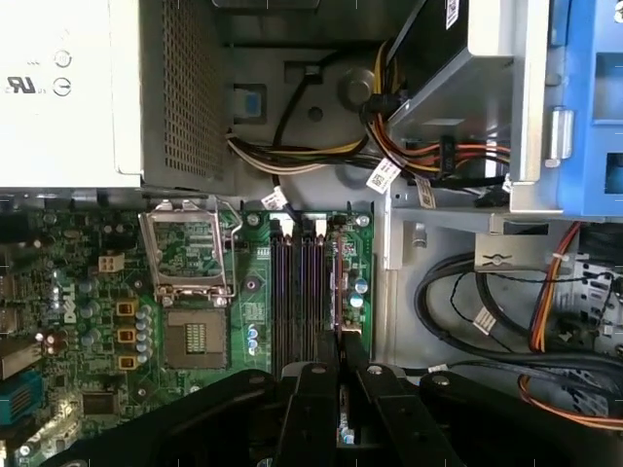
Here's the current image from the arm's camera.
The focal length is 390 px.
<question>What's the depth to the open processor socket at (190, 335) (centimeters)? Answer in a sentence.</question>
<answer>The camera's distance to the open processor socket at (190, 335) comes out to 25.8 cm.</answer>
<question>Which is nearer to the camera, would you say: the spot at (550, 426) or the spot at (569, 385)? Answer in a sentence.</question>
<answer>Weighing the spot at (550, 426) against the spot at (569, 385) for camera distance, the nearer is the spot at (550, 426).</answer>
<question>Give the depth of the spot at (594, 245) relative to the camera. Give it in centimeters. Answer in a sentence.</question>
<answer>From the lens, the spot at (594, 245) is about 22.6 cm away.</answer>
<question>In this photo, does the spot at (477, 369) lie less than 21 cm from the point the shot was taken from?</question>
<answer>no</answer>
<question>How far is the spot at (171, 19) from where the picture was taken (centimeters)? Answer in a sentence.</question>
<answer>As far as I can tell, the spot at (171, 19) is 13.0 cm from the camera.</answer>
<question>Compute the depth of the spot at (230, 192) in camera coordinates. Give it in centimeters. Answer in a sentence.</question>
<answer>The spot at (230, 192) is at a depth of 24.4 cm.</answer>
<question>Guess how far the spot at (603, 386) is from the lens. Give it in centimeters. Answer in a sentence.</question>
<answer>Measured from the camera, the spot at (603, 386) is 24.1 cm away.</answer>
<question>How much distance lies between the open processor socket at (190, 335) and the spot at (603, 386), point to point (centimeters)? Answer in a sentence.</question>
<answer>The distance separating the open processor socket at (190, 335) and the spot at (603, 386) is roughly 26.9 cm.</answer>
